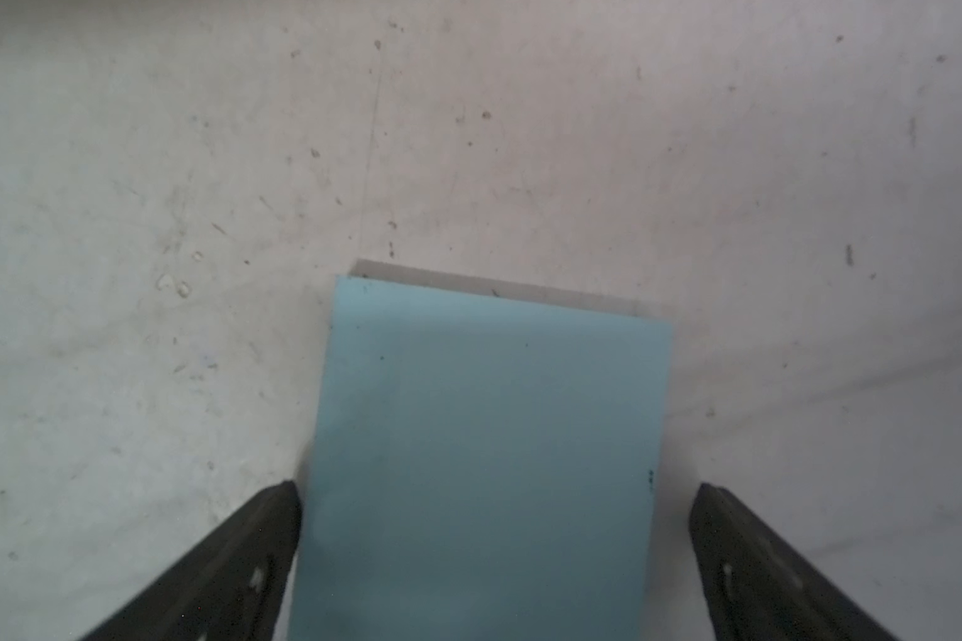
1. sideways move needed to align with the blue sticky note? Reply in plain English.
The horizontal offset in the image from the tool tip to the blue sticky note is 2 mm to the left.
2. How much more forward travel do the fingers need to be level with the blue sticky note? Reply in plain English.
The fingertips would draw even with the blue sticky note after a forward move of 7 mm.
